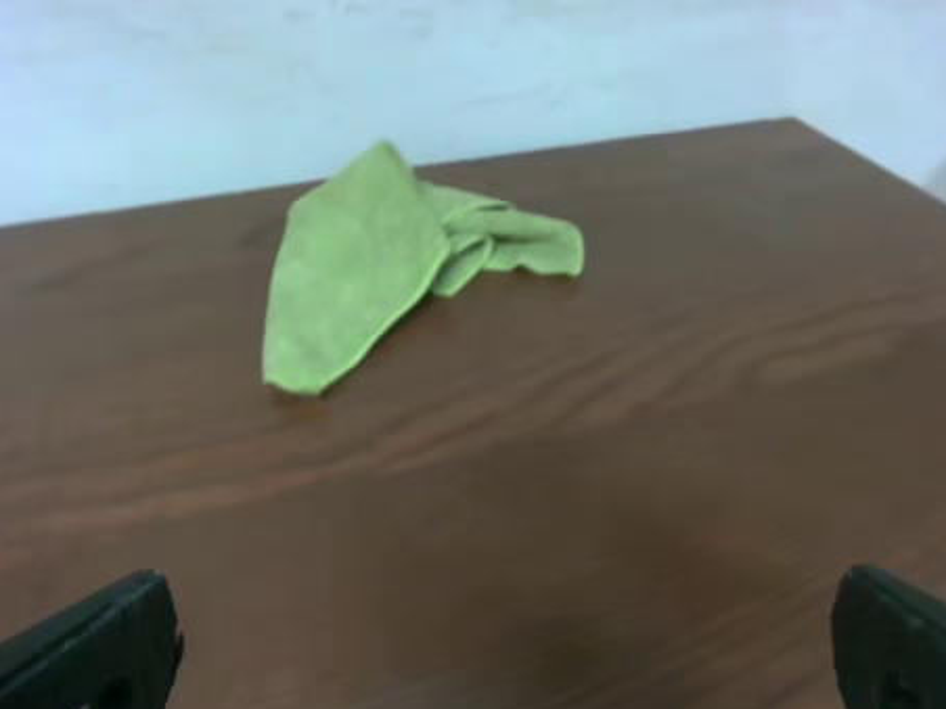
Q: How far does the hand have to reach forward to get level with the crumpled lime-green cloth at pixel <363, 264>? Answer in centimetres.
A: Measured along the approach axis, the fingertips are short of the crumpled lime-green cloth at pixel <363, 264> by 36 cm.
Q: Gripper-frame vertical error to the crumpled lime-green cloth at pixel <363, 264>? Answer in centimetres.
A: The gripper's vertical error to the crumpled lime-green cloth at pixel <363, 264>, expressed in its own frame, is 5 cm down.
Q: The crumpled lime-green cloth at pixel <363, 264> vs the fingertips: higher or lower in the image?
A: The crumpled lime-green cloth at pixel <363, 264> is higher in the image.
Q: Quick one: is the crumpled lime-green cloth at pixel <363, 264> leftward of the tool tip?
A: yes
